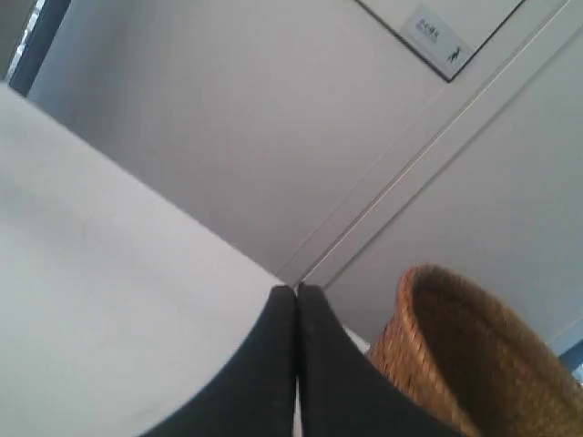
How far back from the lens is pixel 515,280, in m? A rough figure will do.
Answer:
Maybe 1.14 m.
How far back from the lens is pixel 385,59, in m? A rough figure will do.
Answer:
Maybe 0.97 m.
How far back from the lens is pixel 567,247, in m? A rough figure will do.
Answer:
Maybe 1.10 m.
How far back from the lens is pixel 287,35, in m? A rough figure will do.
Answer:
Maybe 0.96 m.
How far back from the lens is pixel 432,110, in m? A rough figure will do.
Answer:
Maybe 1.00 m.
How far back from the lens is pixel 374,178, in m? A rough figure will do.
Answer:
Maybe 1.07 m.
